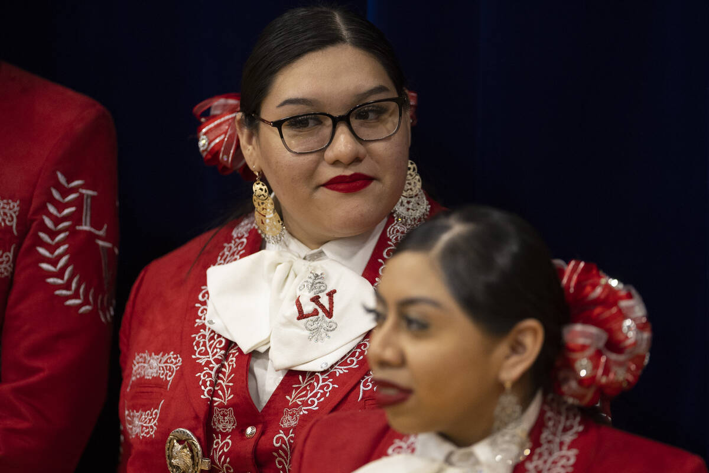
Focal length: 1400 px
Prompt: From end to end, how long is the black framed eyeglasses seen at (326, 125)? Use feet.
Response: 0.5 ft

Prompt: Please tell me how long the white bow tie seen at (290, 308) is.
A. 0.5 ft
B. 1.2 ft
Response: A

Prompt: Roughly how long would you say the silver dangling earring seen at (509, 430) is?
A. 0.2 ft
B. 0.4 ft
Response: A

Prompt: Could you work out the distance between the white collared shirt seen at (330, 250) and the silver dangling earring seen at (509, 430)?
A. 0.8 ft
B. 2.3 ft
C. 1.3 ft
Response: C

